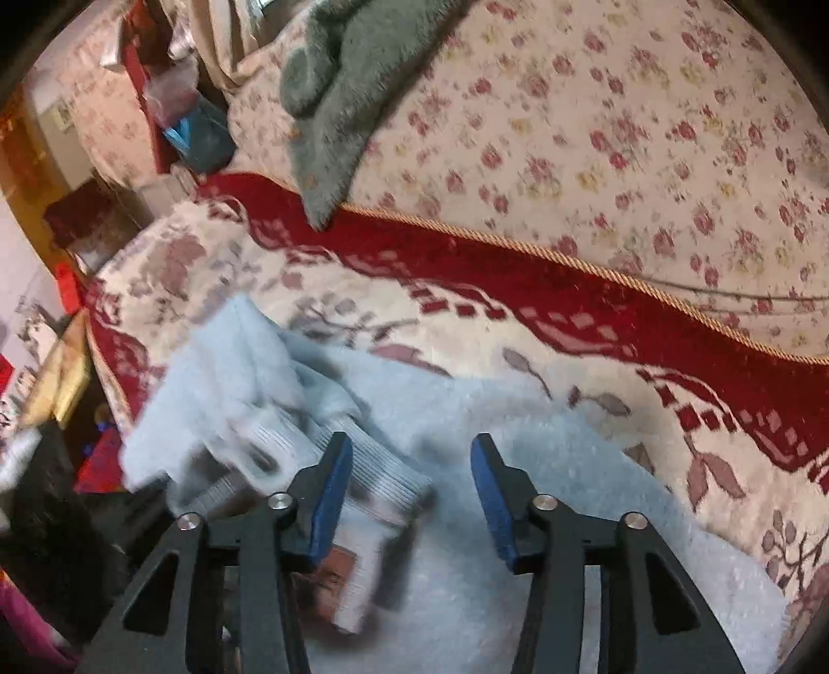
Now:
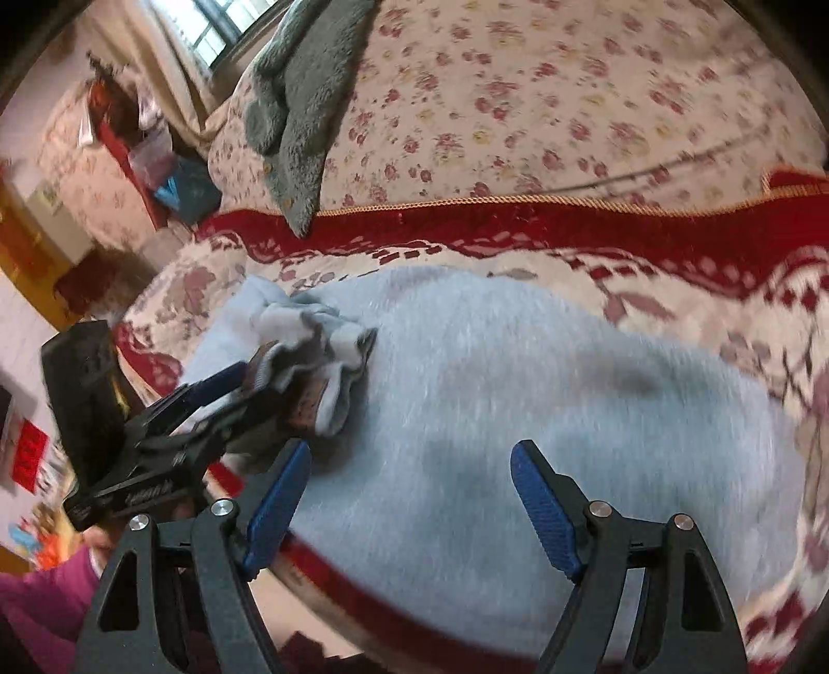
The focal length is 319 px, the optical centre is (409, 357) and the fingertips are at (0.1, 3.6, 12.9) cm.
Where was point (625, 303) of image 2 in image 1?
[707, 472]
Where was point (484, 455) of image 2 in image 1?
out of view
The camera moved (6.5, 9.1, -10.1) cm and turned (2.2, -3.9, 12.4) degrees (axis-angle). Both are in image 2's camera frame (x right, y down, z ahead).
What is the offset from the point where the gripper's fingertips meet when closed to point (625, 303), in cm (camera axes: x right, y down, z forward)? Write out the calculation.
Match in image 1: (707, 472)
Lens distortion: too large to triangulate
Depth by eye ≈ 23.5 cm
Right of the camera ≈ 19.3 cm
Down from the camera ≈ -4.8 cm
From the fingertips = (right, down, depth) - fingertips = (19.3, -4.8, 23.5) - (0.1, 3.6, 12.9) = (19.2, -8.4, 10.6) cm
Between the fingers? no
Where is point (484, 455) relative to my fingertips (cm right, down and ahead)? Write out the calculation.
Match in image 1: out of view, so can't triangulate
Depth by eye ≈ 16.4 cm
Right of the camera ≈ 4.0 cm
Down from the camera ≈ 5.3 cm
From the fingertips = (right, down, depth) - fingertips = (4.0, 5.3, 16.4) - (0.1, 3.6, 12.9) = (3.9, 1.7, 3.5) cm
Between the fingers? no
